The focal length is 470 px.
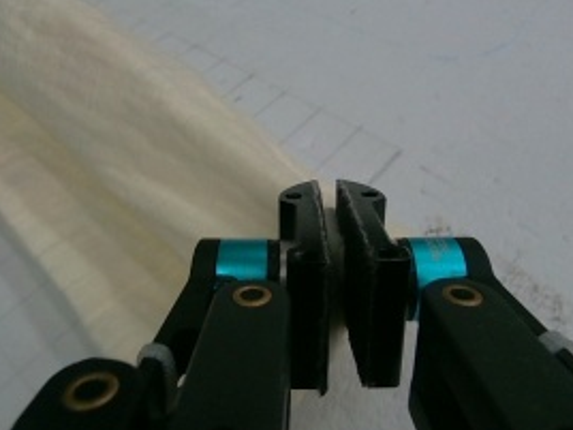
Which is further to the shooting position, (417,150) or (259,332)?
(417,150)

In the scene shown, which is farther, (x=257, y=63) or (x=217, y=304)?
(x=257, y=63)

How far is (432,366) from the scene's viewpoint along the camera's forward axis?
0.068 meters

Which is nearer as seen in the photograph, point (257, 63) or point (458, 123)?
point (458, 123)

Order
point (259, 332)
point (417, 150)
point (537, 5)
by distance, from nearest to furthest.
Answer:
point (259, 332)
point (417, 150)
point (537, 5)

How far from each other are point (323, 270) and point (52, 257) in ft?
0.375

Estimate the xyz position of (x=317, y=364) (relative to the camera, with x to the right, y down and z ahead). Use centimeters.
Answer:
(0.5, 2.6, 8.0)

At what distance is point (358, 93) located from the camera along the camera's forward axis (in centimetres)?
20.2

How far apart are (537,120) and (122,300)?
17.0cm

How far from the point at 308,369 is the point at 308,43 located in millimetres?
182

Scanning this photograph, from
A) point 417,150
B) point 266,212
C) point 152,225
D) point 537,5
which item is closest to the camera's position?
point 266,212

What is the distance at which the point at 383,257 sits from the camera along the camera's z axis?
0.078 m

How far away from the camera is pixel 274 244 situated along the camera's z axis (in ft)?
0.288

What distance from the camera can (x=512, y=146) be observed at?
0.180 meters

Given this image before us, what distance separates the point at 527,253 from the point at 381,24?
13.9cm

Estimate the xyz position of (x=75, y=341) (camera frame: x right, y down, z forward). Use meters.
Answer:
(-0.061, 0.037, 0.135)

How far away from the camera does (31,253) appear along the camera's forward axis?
0.514 ft

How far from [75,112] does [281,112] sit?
0.081 m

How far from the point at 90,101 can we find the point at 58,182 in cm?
4.2

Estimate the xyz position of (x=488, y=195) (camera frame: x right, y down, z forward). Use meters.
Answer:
(0.072, -0.007, 0.166)

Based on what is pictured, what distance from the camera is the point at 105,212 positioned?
0.162 meters

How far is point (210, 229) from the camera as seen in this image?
0.128 meters

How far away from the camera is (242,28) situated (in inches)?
9.28
